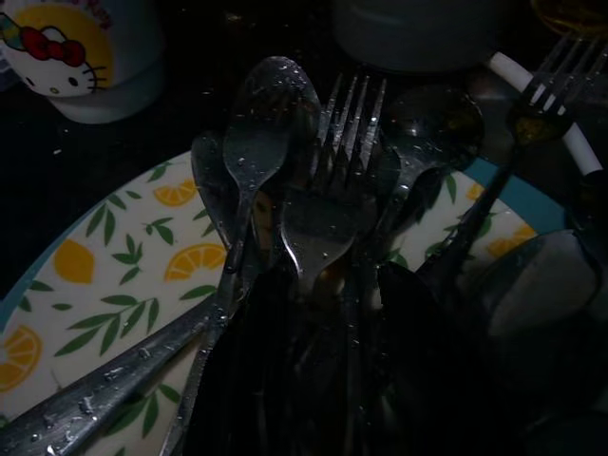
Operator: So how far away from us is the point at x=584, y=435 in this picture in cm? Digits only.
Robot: 8.3
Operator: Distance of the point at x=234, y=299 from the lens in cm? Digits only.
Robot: 11.8
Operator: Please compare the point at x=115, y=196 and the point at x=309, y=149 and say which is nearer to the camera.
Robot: point at x=309, y=149
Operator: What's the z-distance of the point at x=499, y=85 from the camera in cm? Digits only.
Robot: 23.7
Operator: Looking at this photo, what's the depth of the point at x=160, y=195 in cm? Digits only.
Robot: 15.4
